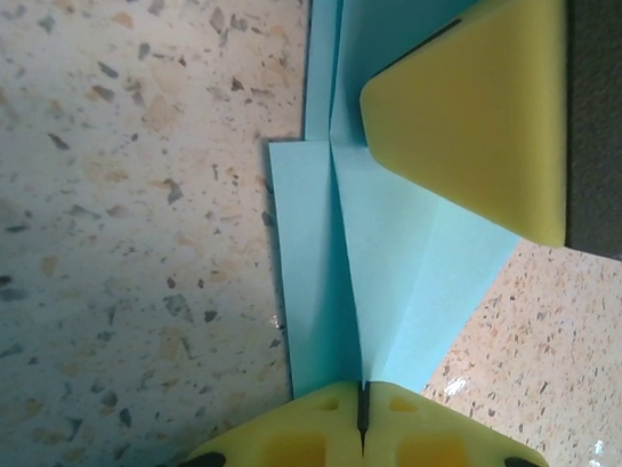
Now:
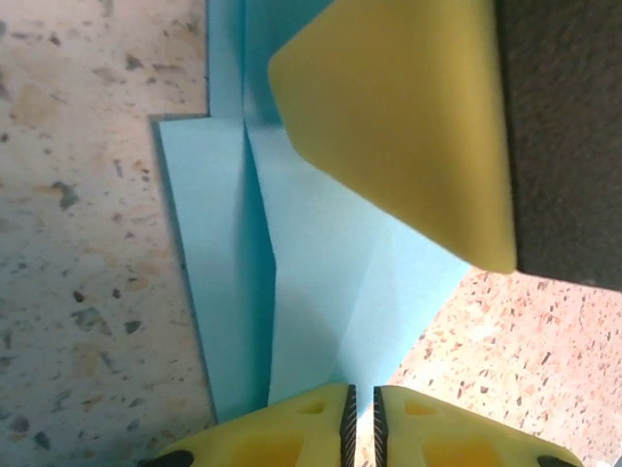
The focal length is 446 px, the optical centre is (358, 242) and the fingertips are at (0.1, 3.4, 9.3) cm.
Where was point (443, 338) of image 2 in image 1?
[459, 357]
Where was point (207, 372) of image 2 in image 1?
[269, 365]
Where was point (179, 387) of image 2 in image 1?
[241, 379]
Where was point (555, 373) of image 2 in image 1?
[551, 404]
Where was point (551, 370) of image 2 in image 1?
[548, 400]
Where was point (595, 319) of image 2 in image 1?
[584, 353]
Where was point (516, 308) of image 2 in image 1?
[519, 335]
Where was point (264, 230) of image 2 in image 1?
[340, 236]
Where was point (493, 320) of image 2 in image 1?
[500, 344]
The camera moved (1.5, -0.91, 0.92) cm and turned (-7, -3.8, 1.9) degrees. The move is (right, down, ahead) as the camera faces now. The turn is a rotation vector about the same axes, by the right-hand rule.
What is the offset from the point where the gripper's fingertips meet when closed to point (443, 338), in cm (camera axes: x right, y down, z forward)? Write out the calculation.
Same point in image 1: (459, 357)
Lens distortion: small
Without the rotation = (459, 357) rotated by (7, 3.8, -1.9) degrees = (491, 298)
Shift in x = 491 − 443 = 48 px
Pixels from centre = 491 − 358 = 133 px
Depth = (focal length × move right − pixels from centre × move ahead) / shift = (446 × 1.5 − 133 × 0.92) / 48 = (669 − 122.36) / 48 = 546.64 / 48 = 11.4 cm
Right of the camera = (x − centre x) × depth / focal length = (443 − 358) × 11.4 / 446 = 2.2 cm
Down from the camera = (y − centre y) × depth / focal length = (338 − 242) × 11.4 / 446 = 2.5 cm
Offset = (right, down, depth) − fingertips = (2.2, 2.5, 11.4) − (0.1, 3.4, 9.3) = (2.1, -0.9, 2.1) cm
Between the fingers? no
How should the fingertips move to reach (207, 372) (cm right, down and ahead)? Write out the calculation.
Same point in image 1: (269, 365)
Lens distortion: small
Without the rotation = (269, 365) rotated by (7, 3.8, -1.9) degrees = (304, 309)
Shift in x = 304 − 207 = 97 px
Pixels from centre = 304 − 358 = -54 px
Depth = (focal length × move right − pixels from centre × move ahead) / shift = (446 × 1.5 − (-54) × 0.92) / 97 = (669 − (-49.68)) / 97 = 718.68 / 97 = 7.4 cm
Right of the camera = (x − centre x) × depth / focal length = (207 − 358) × 7.4 / 446 = -2.5 cm
Down from the camera = (y − centre y) × depth / focal length = (372 − 242) × 7.4 / 446 = 2.2 cm
Offset = (right, down, depth) − fingertips = (-2.5, 2.2, 7.4) − (0.1, 3.4, 9.3) = (-2.6, -1.2, -1.9) cm
Between the fingers? no
